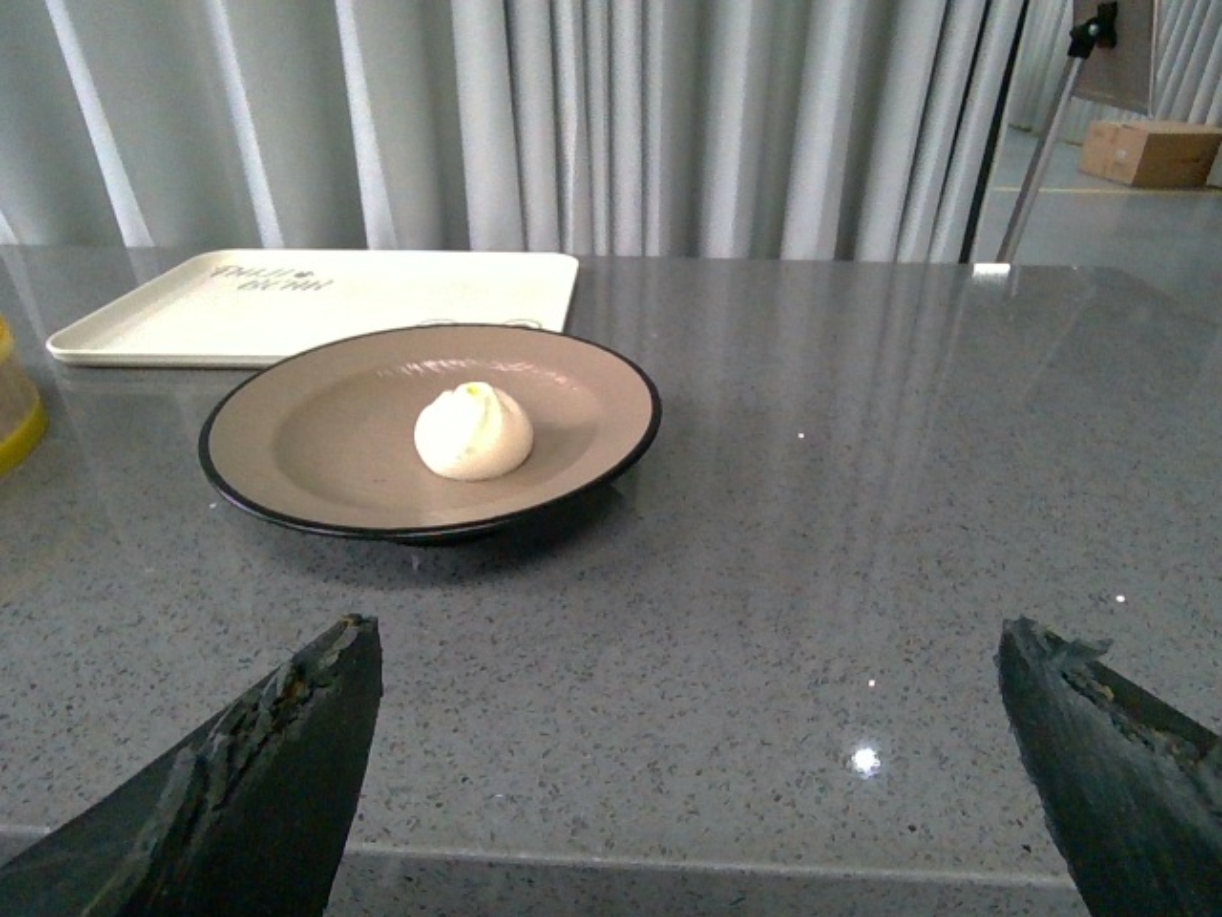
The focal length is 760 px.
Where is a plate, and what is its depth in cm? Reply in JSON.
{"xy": [327, 440], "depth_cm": 39.4}
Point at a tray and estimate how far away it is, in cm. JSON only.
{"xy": [308, 304], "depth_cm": 65.2}
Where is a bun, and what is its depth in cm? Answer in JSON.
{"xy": [474, 430], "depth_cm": 35.8}
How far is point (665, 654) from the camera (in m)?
0.301
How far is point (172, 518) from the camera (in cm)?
38.1
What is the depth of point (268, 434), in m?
0.373
